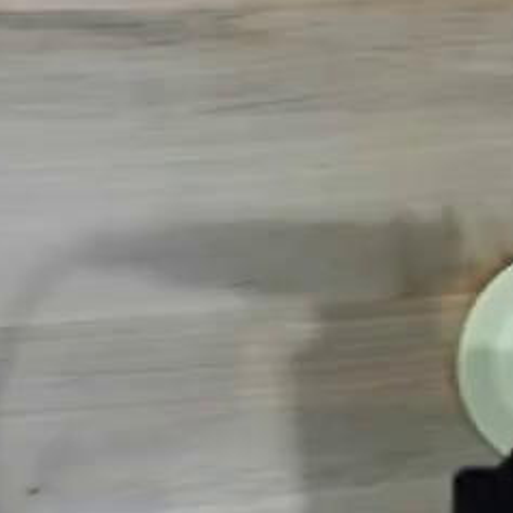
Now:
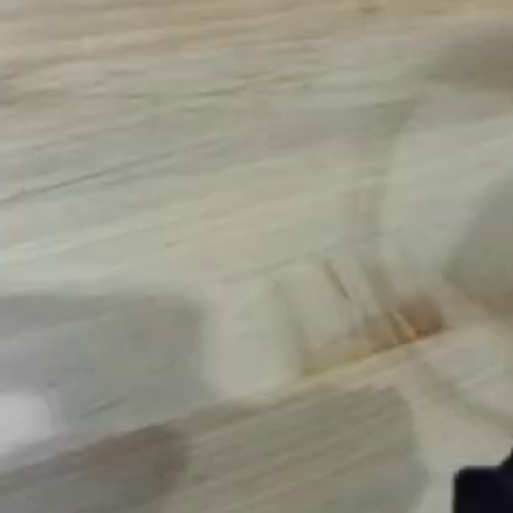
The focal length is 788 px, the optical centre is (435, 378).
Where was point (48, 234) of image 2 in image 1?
[229, 141]
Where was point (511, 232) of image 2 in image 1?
out of view
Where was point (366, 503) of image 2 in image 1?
[434, 417]
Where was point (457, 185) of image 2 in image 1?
out of view
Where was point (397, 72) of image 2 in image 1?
out of view
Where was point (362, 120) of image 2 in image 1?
[508, 87]
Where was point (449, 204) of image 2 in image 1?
out of view
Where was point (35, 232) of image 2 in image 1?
[220, 138]
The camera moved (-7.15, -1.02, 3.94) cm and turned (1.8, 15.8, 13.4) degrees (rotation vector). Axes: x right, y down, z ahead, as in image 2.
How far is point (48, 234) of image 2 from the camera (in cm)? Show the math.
In image 1: (229, 141)
Lens distortion: small
Without the rotation = (229, 141) rotated by (-1.8, -15.8, -13.4) degrees = (-79, 226)
Disparity in x = -79 - 48 = -127 px
Pixels from centre = -79 - 435 = -514 px
Depth = (focal length * move right - pixels from centre * move ahead) / disparity = (788 * (-7.15) - (-514) * 3.94) / (-127) = (-5634.2 - (-2025.16)) / (-127) = -3609.04 / (-127) = 28.4 cm
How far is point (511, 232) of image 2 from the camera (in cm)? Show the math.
In image 1: out of view, so can't triangulate
Depth by eye ~ 38.0 cm
